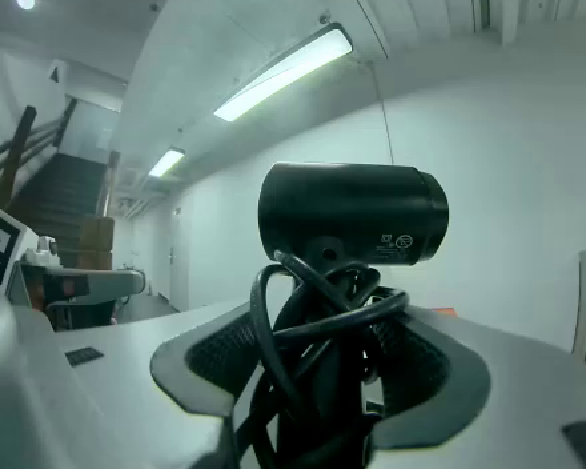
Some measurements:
What's the distance from my viewpoint to pixel (465, 44) (cm)? A rough figure will do.
=> 68
How much distance separates the camera from pixel (380, 93) (cm)? A rough figure will do.
=> 113
From this vantage point, how far off is pixel (437, 103) (cm)? A rough figure will do.
=> 88
Which is further into the scene, pixel (356, 201) or pixel (453, 293)?
=> pixel (453, 293)
How far back from the lens is pixel (161, 72) (cm)? A rough figure will do.
=> 122
What's the depth to pixel (486, 172) (cm)? A rough figure will do.
=> 74
